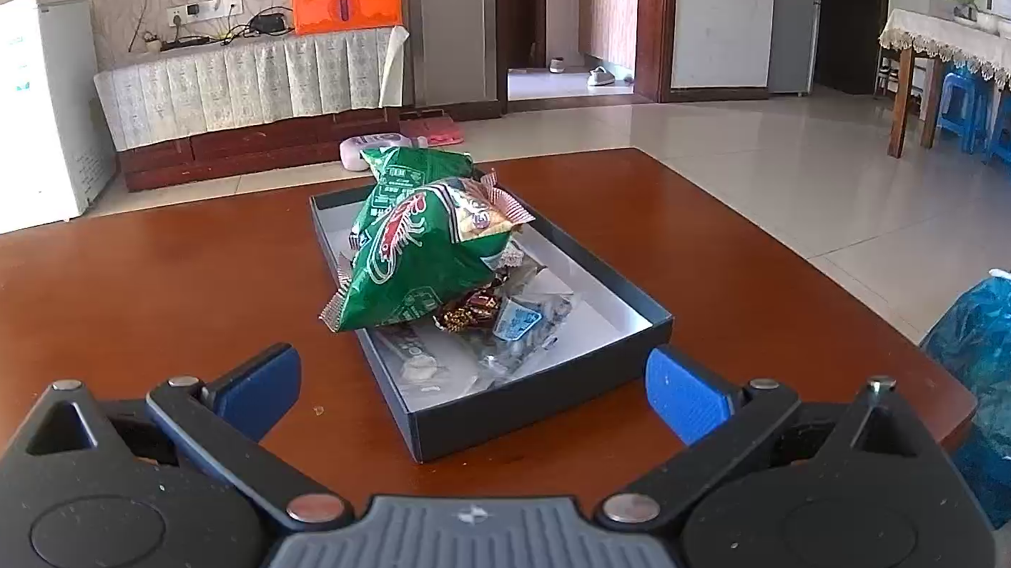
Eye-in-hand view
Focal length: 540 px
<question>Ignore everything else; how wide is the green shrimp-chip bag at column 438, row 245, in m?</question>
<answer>0.066 m</answer>
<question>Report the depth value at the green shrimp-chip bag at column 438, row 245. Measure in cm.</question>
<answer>30.9 cm</answer>
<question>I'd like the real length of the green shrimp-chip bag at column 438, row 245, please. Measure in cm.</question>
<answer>12.6 cm</answer>
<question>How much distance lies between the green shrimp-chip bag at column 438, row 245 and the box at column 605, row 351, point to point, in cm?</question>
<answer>11.3 cm</answer>
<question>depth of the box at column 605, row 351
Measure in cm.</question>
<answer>29.2 cm</answer>
